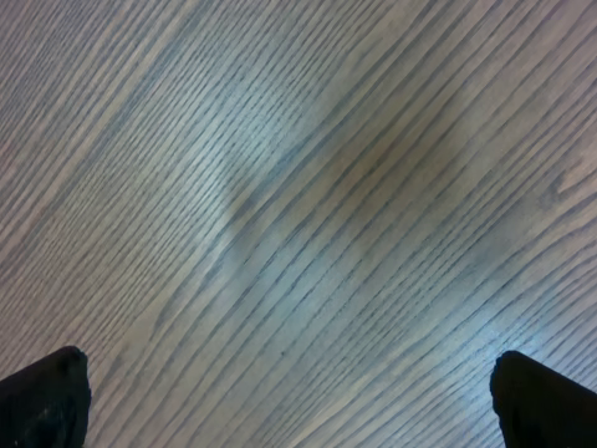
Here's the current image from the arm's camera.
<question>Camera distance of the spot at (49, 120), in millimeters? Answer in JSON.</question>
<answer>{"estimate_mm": 223}</answer>
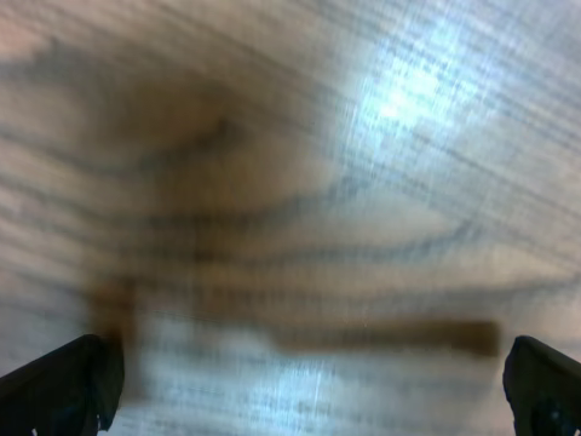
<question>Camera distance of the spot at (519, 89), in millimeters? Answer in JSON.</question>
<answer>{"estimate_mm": 87}</answer>
